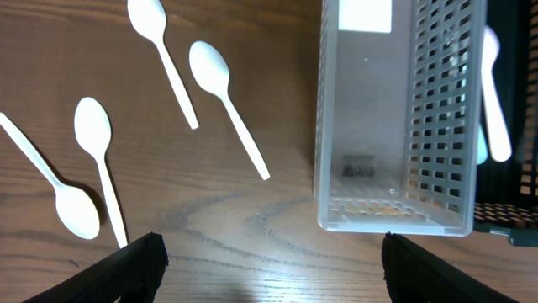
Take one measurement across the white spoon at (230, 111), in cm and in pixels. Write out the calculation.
True span: about 16.9 cm
Opposite edges: (196, 42), (264, 179)
Span in the image = sqrt((264 - 196)^2 + (179 - 42)^2) = 153 px
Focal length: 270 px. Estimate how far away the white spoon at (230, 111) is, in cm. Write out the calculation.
Distance from the camera = focal length * true span / span in the image = 270 * 16.9 / 153 = 29.8 cm
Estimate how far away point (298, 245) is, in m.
0.308
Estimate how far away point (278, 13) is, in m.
0.303
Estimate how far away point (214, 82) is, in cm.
29.9
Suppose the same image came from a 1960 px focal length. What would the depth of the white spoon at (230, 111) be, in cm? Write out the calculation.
Distance from the camera = focal length * true span / span in the image = 1960 * 16.9 / 153 = 216.5 cm
